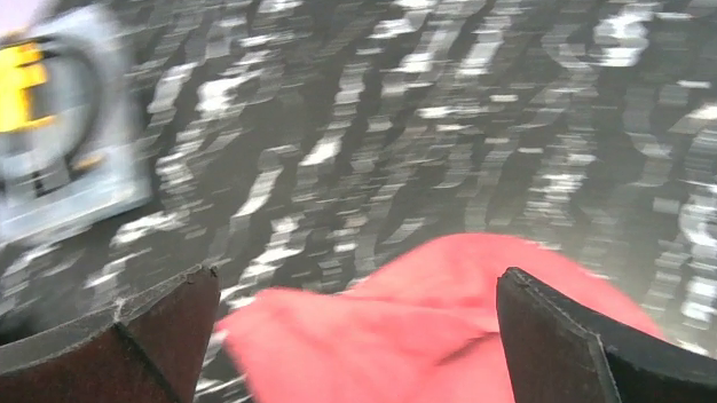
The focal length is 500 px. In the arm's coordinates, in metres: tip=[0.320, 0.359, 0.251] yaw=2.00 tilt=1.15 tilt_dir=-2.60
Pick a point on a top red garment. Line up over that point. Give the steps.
Top red garment: pixel (373, 368)
Where the gripper would land: (437, 317)
Gap right in the picture ≈ -0.049 m
Gap up in the picture ≈ -0.033 m
Picture right, in the arm's axes = (cos(yaw), sin(yaw)) = (cos(2.00), sin(2.00)) = (-0.416, 0.909)
Picture up, in the arm's axes = (-sin(yaw), cos(yaw)) = (-0.909, -0.416)
Move = gap right * picture right + gap up * picture up = -0.049 * (-0.416, 0.909) + (-0.033) * (-0.909, -0.416) = (0.050, -0.031) m
New position = tip + move = (0.320, 0.359) + (0.050, -0.031) = (0.370, 0.328) m
Length of the move = sqrt(0.050^2 + (-0.031)^2) = 0.059 m
Lined up to begin with (within 0.02 m)? 0.059 >= 0.02, so no
